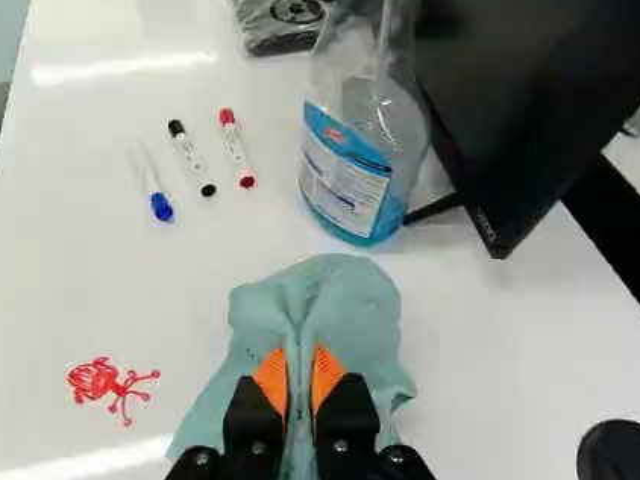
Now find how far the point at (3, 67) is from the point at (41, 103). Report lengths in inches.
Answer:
80in or so.
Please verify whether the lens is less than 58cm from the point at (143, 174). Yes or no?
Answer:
yes
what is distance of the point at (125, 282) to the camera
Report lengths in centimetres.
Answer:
33cm or so.
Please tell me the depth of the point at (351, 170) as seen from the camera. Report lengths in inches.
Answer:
Looks like 12in.
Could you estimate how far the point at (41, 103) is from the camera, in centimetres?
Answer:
About 48cm from the camera.
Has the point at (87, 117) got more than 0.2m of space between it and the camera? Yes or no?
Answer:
yes
